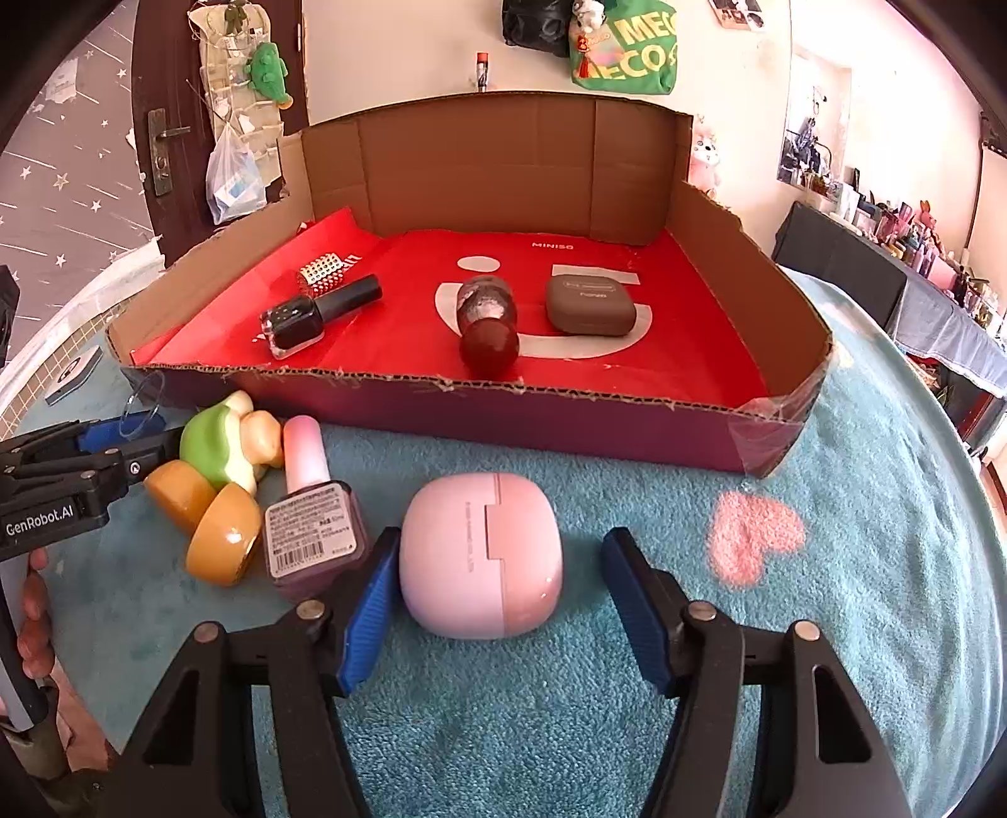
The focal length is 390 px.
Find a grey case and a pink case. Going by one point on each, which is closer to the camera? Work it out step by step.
Grey case: at (590, 307), depth ~ 18.8 cm
Pink case: at (481, 560), depth ~ 9.2 cm
Depths: 9.2 < 18.8
Closer: pink case
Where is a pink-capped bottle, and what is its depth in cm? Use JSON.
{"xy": [308, 509], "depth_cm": 10.8}
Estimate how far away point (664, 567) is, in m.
0.11
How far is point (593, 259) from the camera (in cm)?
28.0
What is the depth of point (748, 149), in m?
0.84
